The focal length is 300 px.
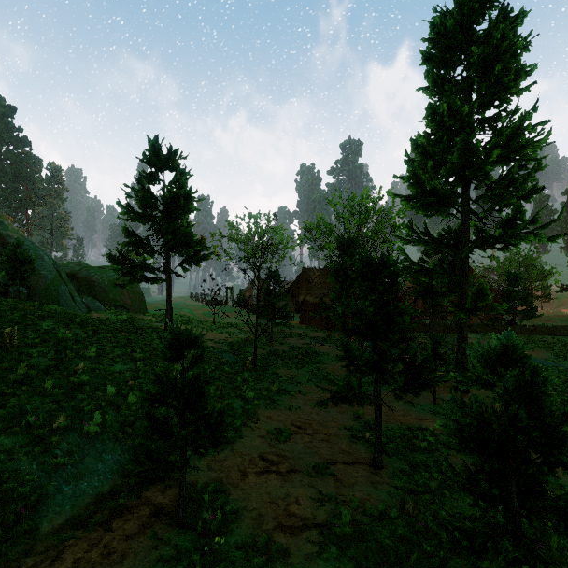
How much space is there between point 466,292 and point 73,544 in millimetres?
18676

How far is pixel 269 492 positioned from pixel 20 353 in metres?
9.20

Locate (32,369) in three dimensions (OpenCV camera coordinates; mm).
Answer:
(-7553, 2574, 8819)

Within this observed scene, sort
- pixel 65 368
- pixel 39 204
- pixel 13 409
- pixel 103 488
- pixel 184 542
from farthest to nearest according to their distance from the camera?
pixel 39 204 > pixel 65 368 > pixel 13 409 > pixel 103 488 > pixel 184 542

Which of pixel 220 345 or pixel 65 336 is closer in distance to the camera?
pixel 65 336

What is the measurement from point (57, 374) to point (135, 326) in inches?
345

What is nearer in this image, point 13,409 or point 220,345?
point 13,409

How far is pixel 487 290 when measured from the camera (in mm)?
13911

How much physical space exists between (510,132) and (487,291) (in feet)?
24.6

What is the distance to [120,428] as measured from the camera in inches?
287

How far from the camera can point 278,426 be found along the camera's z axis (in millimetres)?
10749

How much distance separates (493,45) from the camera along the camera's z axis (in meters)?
14.2

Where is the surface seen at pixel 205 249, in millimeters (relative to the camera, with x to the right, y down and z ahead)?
(-5255, -2264, 20012)

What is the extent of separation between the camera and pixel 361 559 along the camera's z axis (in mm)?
4897

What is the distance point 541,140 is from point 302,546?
18.0 meters

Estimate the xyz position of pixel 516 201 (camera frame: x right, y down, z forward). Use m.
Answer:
(12.32, -4.37, 16.12)

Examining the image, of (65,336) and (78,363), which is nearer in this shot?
(78,363)

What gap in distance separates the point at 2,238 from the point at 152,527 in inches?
976

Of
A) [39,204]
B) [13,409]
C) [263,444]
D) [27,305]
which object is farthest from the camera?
[39,204]

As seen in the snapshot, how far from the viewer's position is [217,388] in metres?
12.1

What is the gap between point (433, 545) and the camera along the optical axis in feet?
13.0

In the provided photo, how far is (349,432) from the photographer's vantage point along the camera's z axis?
10.9 meters

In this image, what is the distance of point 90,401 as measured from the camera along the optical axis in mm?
8008
